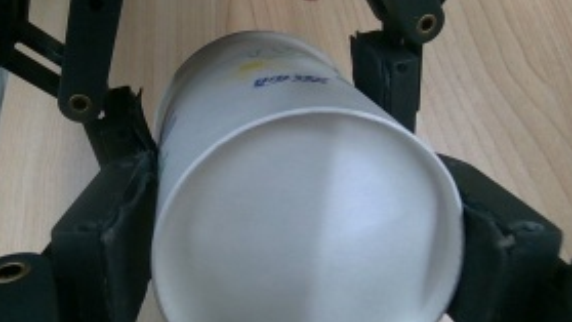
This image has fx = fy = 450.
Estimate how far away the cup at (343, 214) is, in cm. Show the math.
True span ≈ 4.9 cm
Edges: (157, 208), (461, 218)
Span in pixels = √((461 − 157)² + (218 − 208)²) = 304 px
Distance from the camera = focal length × true span ÷ span in pixels = 450 × 4.9 ÷ 304 = 7.3 cm
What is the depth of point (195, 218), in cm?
7.0
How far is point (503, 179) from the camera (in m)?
0.18
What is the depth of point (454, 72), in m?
0.20
